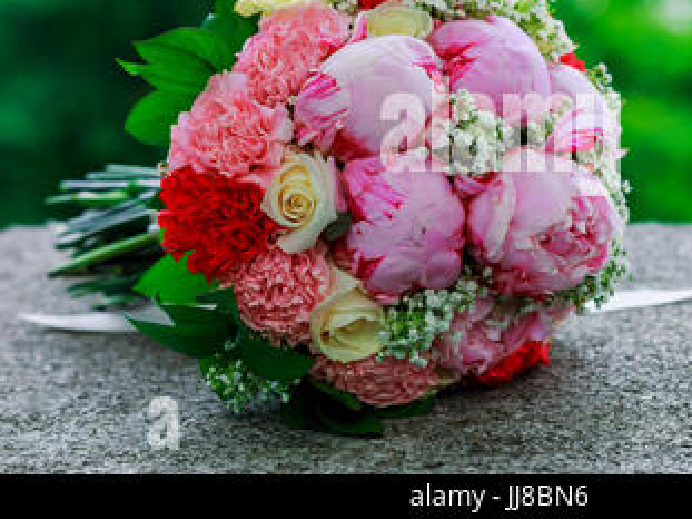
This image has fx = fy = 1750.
how far the bridal bouquet @ [363, 183] from the red carnation @ [212, 221]
I need it in centimeters. Round it.
Answer:
~8 centimetres
Tell me if the red carnation @ [212, 221] would slide into a 4 centimetres opening without touching the sides.
Answer:
no
